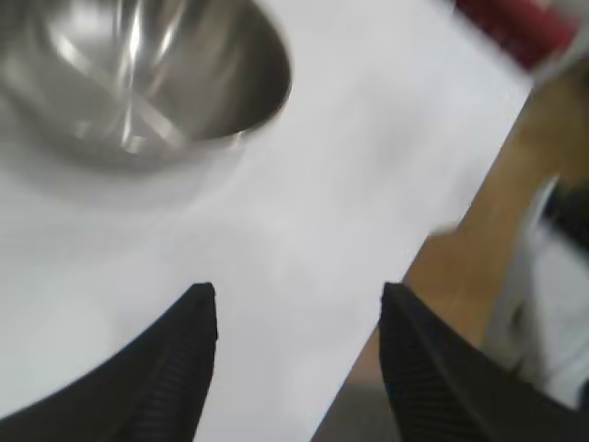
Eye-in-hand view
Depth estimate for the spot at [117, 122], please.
37.0 centimetres.
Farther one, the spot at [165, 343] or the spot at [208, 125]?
The spot at [208, 125].
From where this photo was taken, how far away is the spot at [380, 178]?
49.7 centimetres.
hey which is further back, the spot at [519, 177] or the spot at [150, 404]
The spot at [519, 177].
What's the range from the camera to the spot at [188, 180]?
38.3 centimetres.
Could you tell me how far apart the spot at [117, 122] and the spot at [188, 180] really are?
6.9 centimetres.
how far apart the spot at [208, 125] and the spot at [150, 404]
33.8 centimetres.
